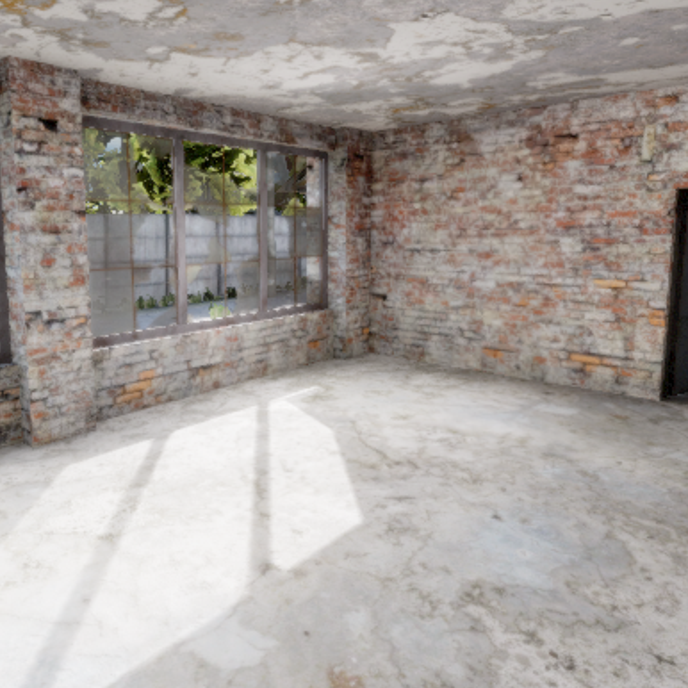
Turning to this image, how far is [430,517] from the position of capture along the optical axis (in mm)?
3833

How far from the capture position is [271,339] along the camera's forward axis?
23.6 ft

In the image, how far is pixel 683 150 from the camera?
20.0 ft

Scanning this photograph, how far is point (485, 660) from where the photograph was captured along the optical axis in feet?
8.67

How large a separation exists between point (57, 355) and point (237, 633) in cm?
307

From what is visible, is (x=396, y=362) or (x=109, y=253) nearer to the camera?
(x=396, y=362)

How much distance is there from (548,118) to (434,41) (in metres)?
2.99

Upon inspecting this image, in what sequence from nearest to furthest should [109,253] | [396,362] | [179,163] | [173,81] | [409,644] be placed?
[409,644] → [173,81] → [179,163] → [396,362] → [109,253]

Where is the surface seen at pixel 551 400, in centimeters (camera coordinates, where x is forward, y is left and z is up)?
(652, -215, -56)

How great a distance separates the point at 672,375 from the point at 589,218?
1906mm

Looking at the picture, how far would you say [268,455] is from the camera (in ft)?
15.4

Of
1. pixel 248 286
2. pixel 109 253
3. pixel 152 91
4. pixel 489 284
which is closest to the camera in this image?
pixel 152 91

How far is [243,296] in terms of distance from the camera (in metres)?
26.0

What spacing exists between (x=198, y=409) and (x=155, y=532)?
2.43 meters

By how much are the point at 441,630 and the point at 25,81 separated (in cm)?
469

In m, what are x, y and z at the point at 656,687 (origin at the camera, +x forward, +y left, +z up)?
(2.59, -1.21, -1.35)

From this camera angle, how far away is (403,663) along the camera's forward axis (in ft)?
8.45

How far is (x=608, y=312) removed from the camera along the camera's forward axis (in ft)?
22.1

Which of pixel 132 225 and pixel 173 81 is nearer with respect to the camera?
pixel 173 81

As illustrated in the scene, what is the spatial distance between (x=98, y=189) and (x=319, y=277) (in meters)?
21.5

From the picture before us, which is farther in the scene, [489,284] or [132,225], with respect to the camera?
[132,225]

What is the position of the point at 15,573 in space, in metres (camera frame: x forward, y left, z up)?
(2.95, 1.78, -1.23)

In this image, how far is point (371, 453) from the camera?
15.9 ft
